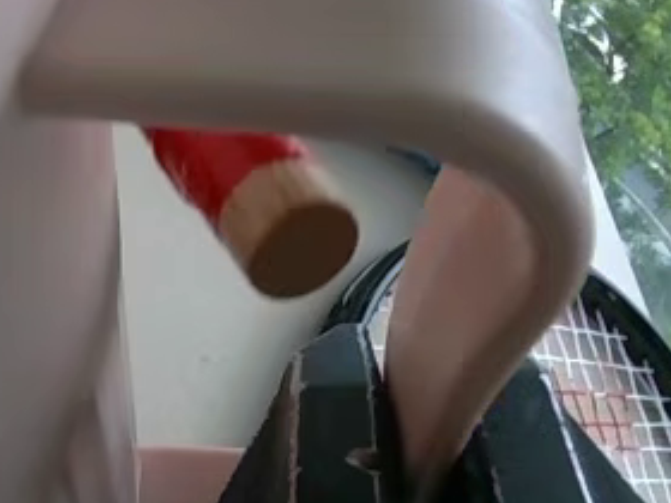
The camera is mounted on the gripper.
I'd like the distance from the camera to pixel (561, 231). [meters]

Around 0.06 meters.

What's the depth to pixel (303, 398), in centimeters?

It's 8 centimeters away.

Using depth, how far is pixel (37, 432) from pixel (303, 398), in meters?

0.02 meters

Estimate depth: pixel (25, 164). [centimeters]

6 centimeters from the camera.

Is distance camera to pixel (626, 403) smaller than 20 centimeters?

no

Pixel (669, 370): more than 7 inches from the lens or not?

yes

